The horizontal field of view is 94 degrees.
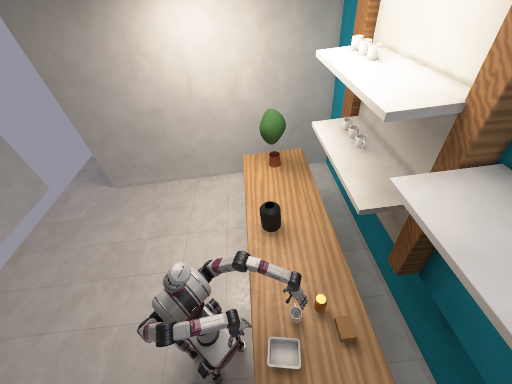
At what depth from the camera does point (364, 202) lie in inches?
59.59

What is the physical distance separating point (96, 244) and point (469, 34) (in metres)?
4.476

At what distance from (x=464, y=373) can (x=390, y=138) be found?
178.9 centimetres

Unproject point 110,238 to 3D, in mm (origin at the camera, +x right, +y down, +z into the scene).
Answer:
(-2228, 712, 3645)

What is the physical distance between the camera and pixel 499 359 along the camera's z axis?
1.215 meters

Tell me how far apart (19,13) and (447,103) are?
4.319 m

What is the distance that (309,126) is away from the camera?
398.2 cm

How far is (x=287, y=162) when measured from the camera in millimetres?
2992

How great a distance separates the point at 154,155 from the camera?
13.608 feet

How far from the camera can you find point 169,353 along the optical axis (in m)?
2.419

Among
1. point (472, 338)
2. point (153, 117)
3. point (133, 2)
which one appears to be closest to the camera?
point (472, 338)

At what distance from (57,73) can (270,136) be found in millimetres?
3063

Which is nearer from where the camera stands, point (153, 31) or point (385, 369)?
point (385, 369)

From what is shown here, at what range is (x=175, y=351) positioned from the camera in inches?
95.54

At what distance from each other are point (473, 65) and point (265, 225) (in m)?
1.667

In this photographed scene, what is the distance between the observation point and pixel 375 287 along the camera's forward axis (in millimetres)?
2689

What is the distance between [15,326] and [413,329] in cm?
436.9

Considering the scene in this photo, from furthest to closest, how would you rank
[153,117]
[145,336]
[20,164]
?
[20,164] → [153,117] → [145,336]

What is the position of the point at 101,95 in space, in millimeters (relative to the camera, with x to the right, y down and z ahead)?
(-2224, -1389, 3427)

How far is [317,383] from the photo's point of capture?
4.523ft

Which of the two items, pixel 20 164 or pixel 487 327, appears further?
pixel 20 164

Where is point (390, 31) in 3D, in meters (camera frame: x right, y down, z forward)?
(0.962, -1.148, 1.703)

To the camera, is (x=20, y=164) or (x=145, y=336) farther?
(x=20, y=164)
